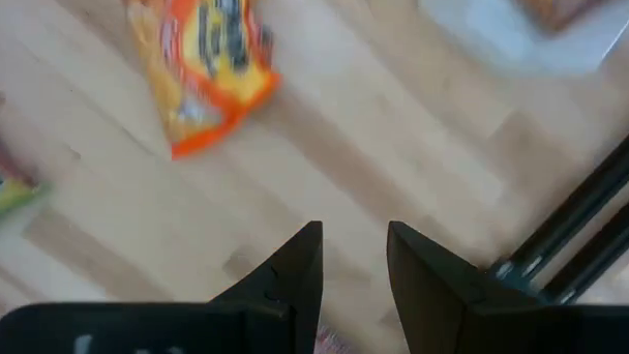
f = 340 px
**Question:** Please tell me the depth of the loose orange packet at (202, 62) as seen from the camera.
**Answer:** Close to 25 centimeters.

**Question:** distance from camera to the surface at (15, 175)?
**Answer:** The surface at (15, 175) sits about 28 centimeters away.

**Question:** Checking: how far is the surface at (306, 52) from my camera right now?
**Answer:** It's about 30 centimeters away.

